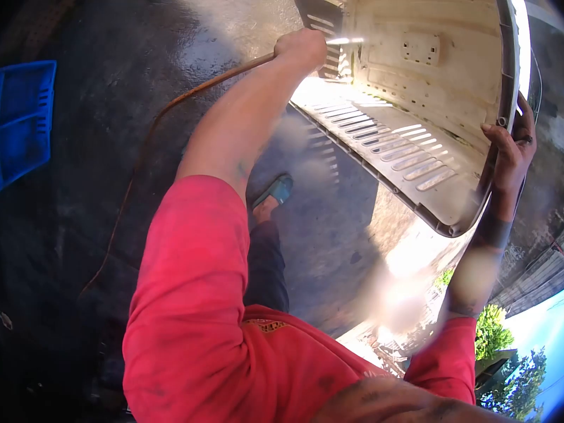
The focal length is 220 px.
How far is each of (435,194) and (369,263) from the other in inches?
71.09

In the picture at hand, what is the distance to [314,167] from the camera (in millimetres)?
1122

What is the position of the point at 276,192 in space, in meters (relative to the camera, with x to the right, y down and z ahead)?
(-0.028, -0.097, 1.099)

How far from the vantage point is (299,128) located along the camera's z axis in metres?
1.025

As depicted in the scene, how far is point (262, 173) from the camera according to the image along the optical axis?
3.513 feet

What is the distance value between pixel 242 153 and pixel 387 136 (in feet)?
1.573

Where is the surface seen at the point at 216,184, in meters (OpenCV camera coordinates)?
(-0.053, -0.022, 0.169)

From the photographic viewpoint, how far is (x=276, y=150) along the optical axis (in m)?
1.044

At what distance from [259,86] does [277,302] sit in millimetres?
597

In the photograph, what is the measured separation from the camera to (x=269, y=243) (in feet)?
2.590

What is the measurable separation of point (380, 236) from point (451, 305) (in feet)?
5.217

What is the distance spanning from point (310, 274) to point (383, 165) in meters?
1.336

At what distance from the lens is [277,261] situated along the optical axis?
77.1cm

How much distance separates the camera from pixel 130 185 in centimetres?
79.2

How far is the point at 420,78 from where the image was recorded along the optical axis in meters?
0.503

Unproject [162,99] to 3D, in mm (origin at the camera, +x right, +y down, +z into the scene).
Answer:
(-478, -448, 695)

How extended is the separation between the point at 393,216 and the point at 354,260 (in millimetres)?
533

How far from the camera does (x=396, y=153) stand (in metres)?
0.456
